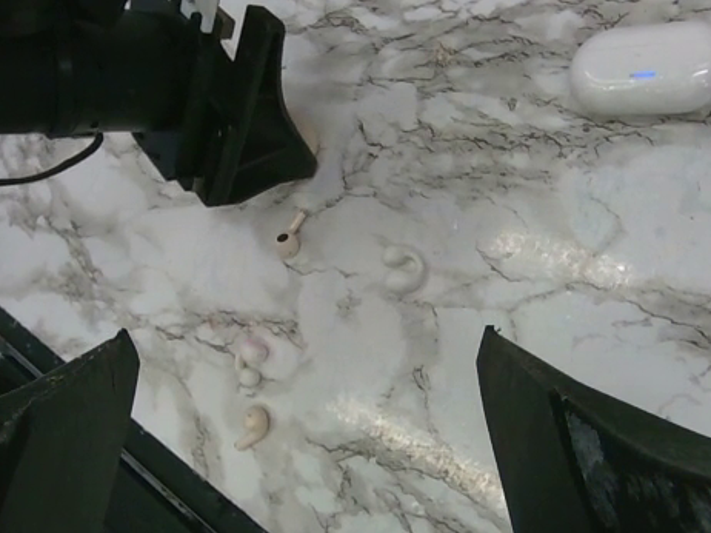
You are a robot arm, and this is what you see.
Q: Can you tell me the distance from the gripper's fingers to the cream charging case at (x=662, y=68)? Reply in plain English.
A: It's 0.212 meters.
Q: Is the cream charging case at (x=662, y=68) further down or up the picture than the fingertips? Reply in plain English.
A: The cream charging case at (x=662, y=68) is further up in the picture.
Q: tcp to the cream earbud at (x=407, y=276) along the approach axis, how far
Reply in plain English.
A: Around 0.128 meters forward.
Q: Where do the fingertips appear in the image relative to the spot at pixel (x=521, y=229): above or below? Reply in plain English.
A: In the image, the fingertips are below the spot at pixel (x=521, y=229).
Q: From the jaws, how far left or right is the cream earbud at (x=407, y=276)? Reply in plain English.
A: My estimate is 0.049 meters right.
